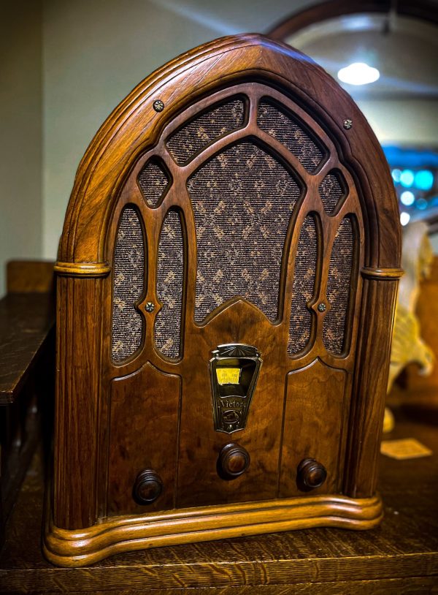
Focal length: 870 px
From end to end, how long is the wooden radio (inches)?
About 18.7 in.
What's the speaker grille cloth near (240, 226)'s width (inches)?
Somewhere near 3.3 in.
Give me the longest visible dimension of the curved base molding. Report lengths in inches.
Somewhere around 12.9 in.
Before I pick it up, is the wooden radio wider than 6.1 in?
Yes
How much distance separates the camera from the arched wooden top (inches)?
Depth: 29.6 in.
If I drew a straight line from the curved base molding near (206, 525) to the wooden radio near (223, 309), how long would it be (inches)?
I get 8.3 in.
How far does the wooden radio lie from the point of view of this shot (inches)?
Looks like 32.0 in.
